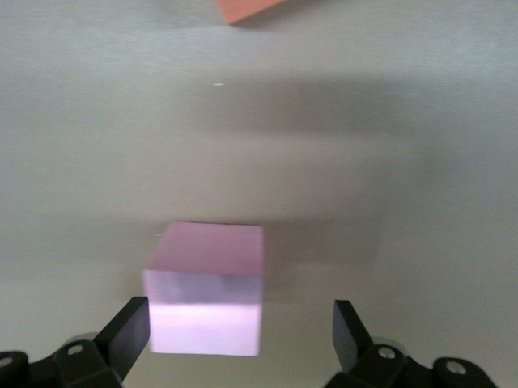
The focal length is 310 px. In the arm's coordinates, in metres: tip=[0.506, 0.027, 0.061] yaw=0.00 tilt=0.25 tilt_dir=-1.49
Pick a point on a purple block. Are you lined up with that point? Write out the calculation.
Purple block: at (204, 272)
Spot straight below the gripper: (242, 302)
Error right in the image: about -0.020 m
Error up in the image: about 0.020 m
Image right, in the arm's axes = (cos(yaw), sin(yaw)) = (cos(0.00), sin(0.00)) = (1.000, 0.000)
Image up, in the arm's axes = (-sin(yaw), cos(yaw)) = (0.000, 1.000)
Move = error right * image right + error up * image up = -0.020 * (1.000, 0.000) + 0.020 * (0.000, 1.000) = (-0.020, 0.020) m
Goal = tip + move = (0.506, 0.027) + (-0.020, 0.020) = (0.486, 0.047) m
Distance to move = sqrt((-0.020)^2 + 0.020^2) = 0.028 m
Lined up (within 0.02 m)? 0.028 >= 0.02, so no
